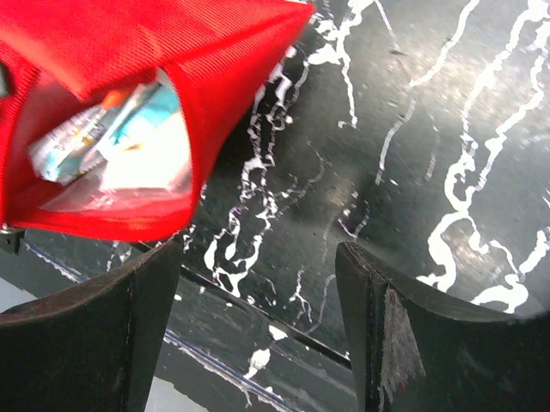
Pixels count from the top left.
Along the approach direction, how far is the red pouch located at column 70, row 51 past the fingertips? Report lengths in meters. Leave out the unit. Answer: 0.018
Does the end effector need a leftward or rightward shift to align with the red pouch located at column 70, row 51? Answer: left
